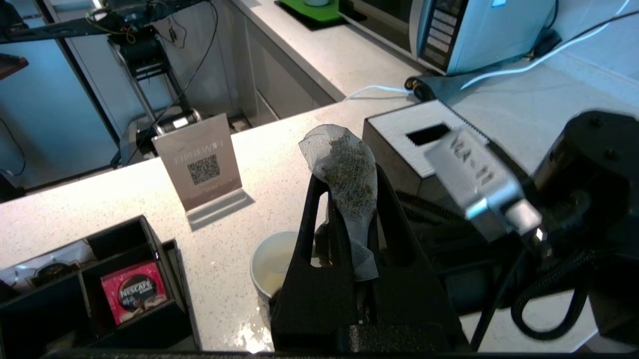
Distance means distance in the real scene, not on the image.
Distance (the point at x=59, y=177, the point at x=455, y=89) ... 2.02 m
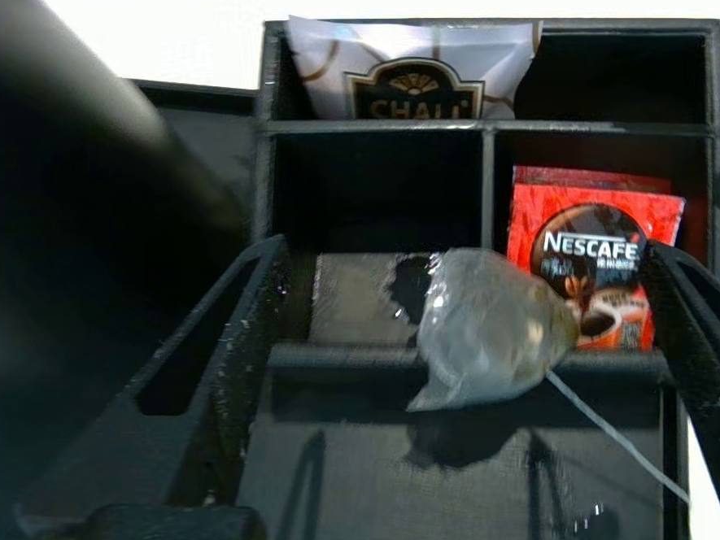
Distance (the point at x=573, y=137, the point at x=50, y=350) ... 0.19 m
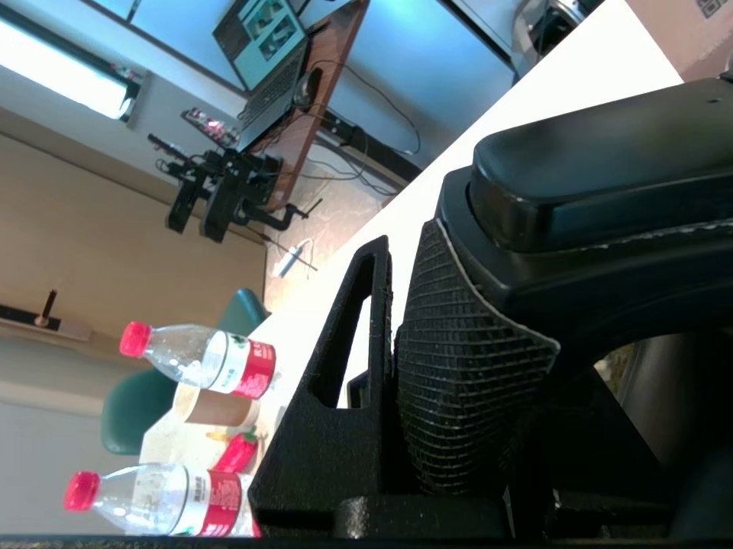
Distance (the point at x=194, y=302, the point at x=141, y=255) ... 0.39 m
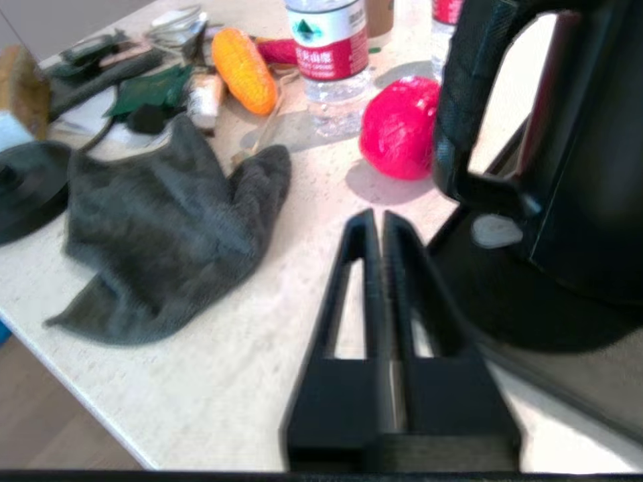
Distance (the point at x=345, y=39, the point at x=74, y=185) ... 0.28 m
